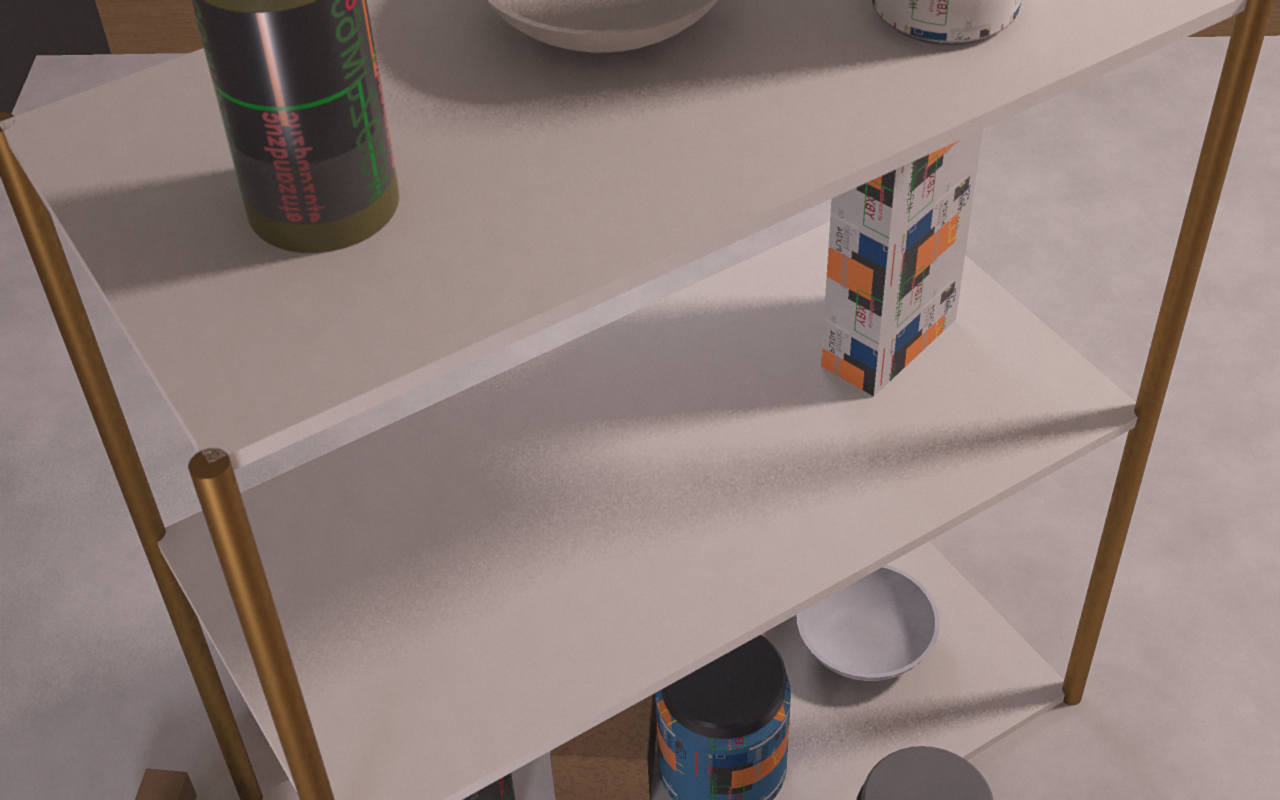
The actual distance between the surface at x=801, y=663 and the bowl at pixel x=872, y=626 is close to 2.3 in.
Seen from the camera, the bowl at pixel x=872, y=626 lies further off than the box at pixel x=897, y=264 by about 11.5 in.
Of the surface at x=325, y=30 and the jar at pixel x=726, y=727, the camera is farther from the jar at pixel x=726, y=727.
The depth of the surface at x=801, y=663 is 47.9 in.
